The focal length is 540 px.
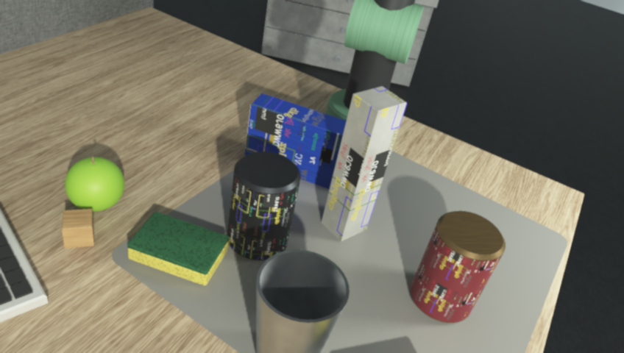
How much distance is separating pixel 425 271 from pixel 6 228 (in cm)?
46.1

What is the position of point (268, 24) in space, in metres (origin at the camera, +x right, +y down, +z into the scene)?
(-0.203, -0.704, 2.523)

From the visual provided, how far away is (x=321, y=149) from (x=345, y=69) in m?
1.93

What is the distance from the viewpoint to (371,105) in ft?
1.90

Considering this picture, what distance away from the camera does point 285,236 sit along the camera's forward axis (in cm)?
63.3

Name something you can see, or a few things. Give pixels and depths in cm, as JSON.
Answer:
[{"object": "block", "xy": [78, 228], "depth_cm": 59.2}, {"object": "cup", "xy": [300, 298], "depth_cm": 53.5}, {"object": "box", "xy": [296, 137], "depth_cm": 73.8}, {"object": "can", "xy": [456, 265], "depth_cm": 55.9}]

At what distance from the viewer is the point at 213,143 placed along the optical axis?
0.81 meters

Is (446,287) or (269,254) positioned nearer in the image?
(446,287)

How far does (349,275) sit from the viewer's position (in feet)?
2.12

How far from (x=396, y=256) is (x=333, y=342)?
16.1cm

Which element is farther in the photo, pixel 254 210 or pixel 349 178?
pixel 349 178

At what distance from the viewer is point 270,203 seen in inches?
22.89

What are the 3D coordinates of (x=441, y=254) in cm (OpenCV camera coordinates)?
(13.5, 8.1, 56.6)

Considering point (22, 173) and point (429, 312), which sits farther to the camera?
point (22, 173)

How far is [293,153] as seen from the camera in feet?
2.47

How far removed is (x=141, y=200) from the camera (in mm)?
686

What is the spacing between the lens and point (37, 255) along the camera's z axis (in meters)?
0.59

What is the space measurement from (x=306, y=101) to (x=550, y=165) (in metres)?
1.66
